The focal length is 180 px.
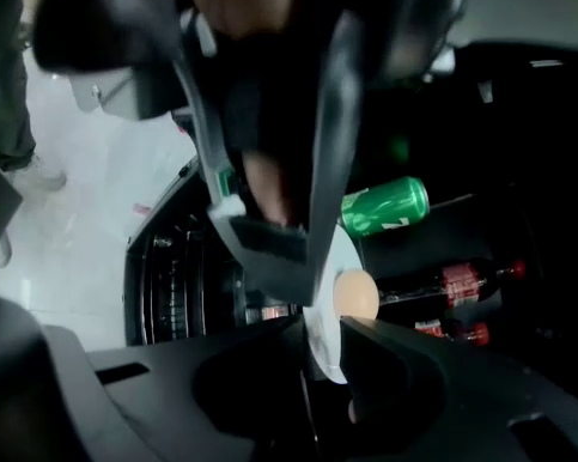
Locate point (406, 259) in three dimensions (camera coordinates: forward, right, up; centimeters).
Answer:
(24.2, 17.9, -4.5)

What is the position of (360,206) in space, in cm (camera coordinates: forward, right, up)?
(21.7, 9.1, 3.1)

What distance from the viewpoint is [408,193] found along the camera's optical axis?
0.18m

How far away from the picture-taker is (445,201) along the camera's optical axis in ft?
0.75

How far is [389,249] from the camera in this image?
25.9 centimetres

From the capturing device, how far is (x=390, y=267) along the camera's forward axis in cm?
25.1

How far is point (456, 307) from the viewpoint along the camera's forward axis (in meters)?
0.16

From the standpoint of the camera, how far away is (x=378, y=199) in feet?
0.66

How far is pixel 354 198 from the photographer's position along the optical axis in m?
0.23

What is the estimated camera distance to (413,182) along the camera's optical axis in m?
0.18

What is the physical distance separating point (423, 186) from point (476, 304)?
171mm

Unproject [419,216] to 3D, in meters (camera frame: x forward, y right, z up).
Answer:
(0.174, 0.149, 0.017)

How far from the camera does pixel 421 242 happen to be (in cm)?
23.4

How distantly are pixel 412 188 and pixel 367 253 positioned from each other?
0.438 ft
